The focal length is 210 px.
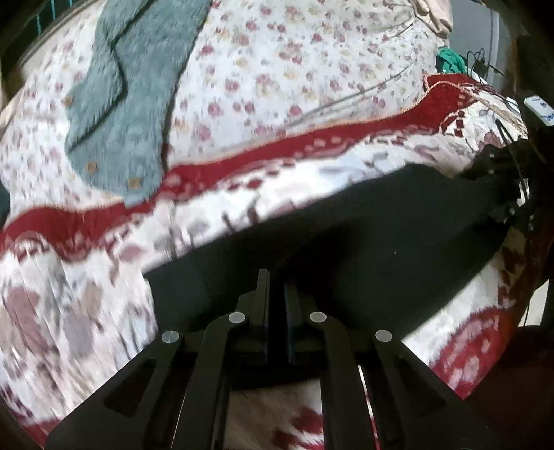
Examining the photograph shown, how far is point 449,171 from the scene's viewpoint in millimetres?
244

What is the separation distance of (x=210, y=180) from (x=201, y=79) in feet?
0.694

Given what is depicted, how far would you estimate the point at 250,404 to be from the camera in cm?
12.0

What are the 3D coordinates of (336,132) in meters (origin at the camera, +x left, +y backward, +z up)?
(-0.121, -0.373, 0.182)

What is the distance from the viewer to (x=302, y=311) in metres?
0.081

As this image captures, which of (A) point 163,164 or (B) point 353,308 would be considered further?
(A) point 163,164

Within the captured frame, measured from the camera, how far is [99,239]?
284 millimetres

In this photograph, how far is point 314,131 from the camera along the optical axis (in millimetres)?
388

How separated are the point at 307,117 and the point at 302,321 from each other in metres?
0.416

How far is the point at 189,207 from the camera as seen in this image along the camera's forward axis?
0.895ft

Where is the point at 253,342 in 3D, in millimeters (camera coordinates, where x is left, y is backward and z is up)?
(7, -69, -42)

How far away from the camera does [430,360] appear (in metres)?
0.118

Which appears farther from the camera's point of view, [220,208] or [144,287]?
[220,208]

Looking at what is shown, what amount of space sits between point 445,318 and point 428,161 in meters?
0.252

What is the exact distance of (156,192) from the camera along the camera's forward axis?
30.4 centimetres

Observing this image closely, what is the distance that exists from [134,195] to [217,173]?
0.572ft
